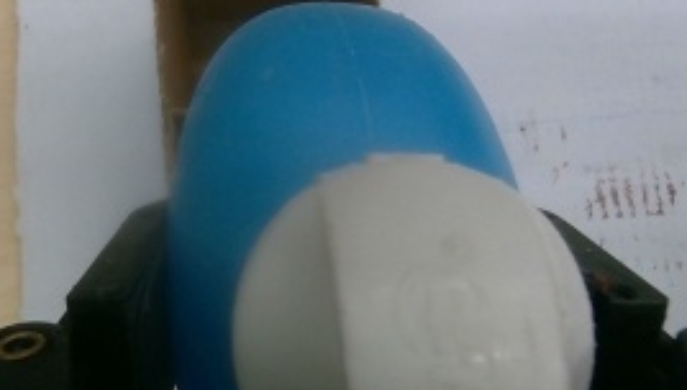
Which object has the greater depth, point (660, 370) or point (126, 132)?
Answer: point (126, 132)
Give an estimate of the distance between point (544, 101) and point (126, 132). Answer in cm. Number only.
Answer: 31.3
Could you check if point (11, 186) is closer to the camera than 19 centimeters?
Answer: No.
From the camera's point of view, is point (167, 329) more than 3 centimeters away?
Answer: Yes.
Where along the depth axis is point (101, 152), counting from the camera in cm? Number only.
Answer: 39.1
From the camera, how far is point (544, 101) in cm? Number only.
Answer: 43.8
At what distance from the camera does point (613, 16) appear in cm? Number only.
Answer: 45.0
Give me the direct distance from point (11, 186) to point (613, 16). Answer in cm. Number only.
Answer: 47.3
